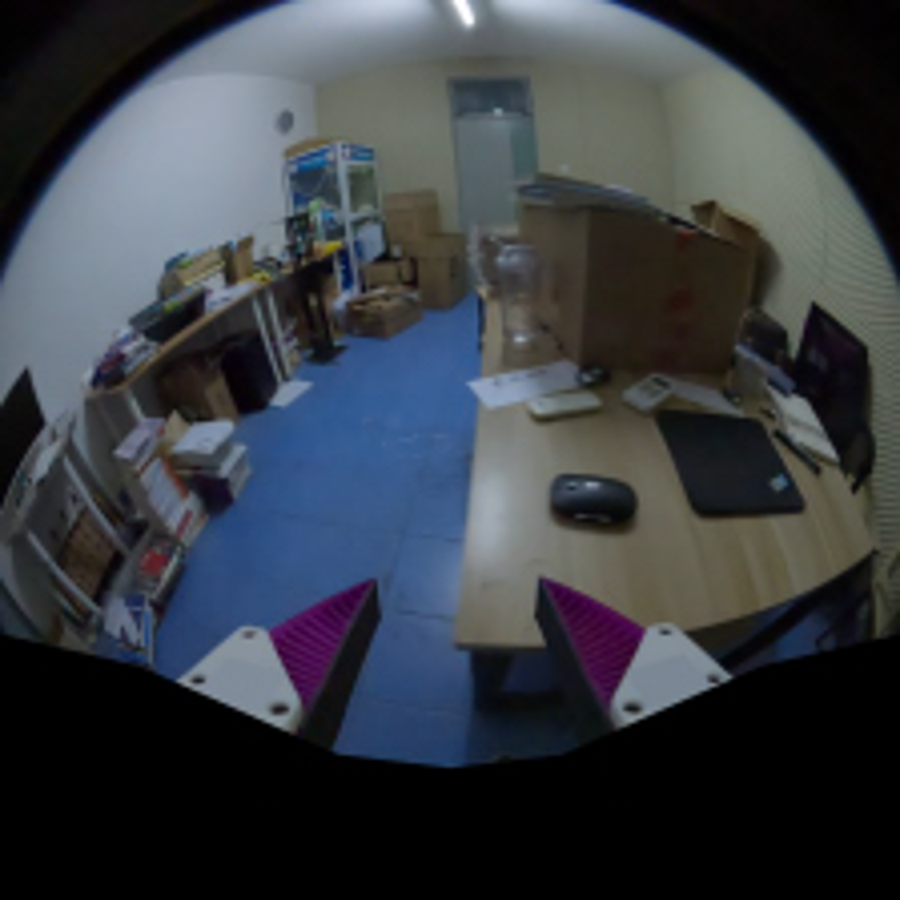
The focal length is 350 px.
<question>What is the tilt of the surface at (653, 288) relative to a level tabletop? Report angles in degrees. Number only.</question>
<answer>90</answer>
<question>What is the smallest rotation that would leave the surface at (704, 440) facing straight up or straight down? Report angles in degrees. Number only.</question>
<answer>0</answer>
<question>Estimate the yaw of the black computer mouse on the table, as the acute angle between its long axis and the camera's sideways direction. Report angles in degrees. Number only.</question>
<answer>15</answer>
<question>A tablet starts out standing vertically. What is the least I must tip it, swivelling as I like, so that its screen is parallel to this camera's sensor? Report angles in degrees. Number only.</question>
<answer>41</answer>
